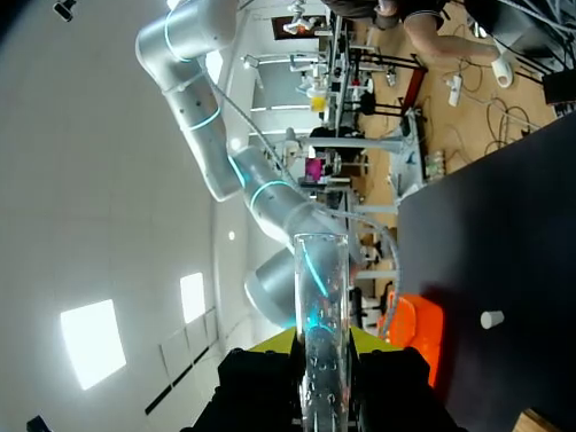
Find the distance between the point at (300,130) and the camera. I'd estimate 219.9 in.
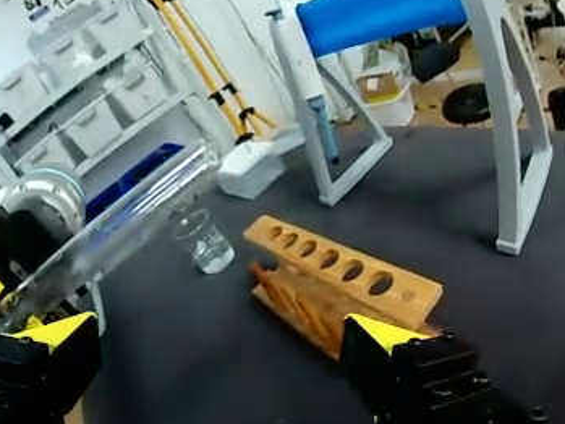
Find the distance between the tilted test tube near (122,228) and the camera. I'd estimate 5.8 in.
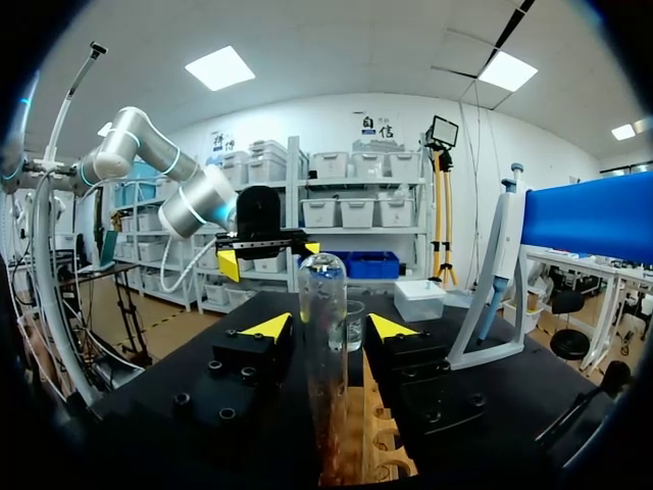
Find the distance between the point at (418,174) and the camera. I'd estimate 66.2 in.
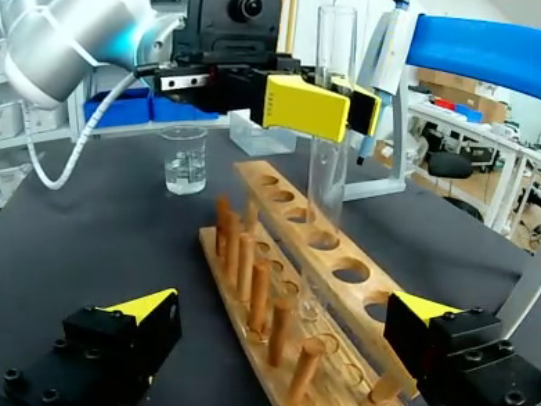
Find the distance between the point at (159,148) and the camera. I'd estimate 21.9 in.
